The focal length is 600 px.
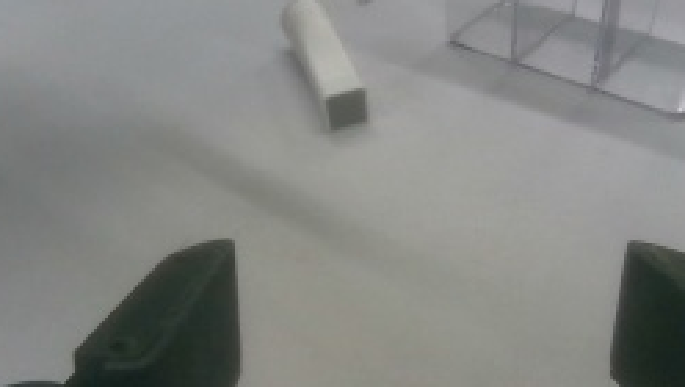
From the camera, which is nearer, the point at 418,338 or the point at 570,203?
the point at 418,338

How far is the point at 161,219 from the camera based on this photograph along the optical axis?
244mm

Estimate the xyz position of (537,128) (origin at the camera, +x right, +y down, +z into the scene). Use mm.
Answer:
(83, -27, 254)

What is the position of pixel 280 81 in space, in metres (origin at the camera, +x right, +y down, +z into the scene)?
(-0.031, -0.056, 0.310)

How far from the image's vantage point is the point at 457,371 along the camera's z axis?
17.5 cm

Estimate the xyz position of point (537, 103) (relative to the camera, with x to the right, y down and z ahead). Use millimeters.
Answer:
(87, -40, 268)

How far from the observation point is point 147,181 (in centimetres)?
26.4

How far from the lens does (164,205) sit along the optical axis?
250mm

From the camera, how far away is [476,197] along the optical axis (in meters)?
0.23

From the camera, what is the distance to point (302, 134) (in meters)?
0.28

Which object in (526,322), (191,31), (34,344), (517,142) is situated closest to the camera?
(526,322)

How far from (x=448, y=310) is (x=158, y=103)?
191 millimetres

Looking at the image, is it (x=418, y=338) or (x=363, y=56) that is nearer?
(x=418, y=338)

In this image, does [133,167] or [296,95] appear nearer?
[133,167]

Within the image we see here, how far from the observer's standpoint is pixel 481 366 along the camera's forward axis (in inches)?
6.90

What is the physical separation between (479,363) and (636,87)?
0.485ft

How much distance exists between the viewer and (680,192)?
216mm

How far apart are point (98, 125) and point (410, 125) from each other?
153 millimetres

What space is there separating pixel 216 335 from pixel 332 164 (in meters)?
0.17

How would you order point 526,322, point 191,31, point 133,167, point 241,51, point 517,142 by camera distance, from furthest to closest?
point 191,31 → point 241,51 → point 133,167 → point 517,142 → point 526,322

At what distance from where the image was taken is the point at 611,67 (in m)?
0.25

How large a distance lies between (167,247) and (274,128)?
3.09 inches

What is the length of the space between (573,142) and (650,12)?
5.6cm
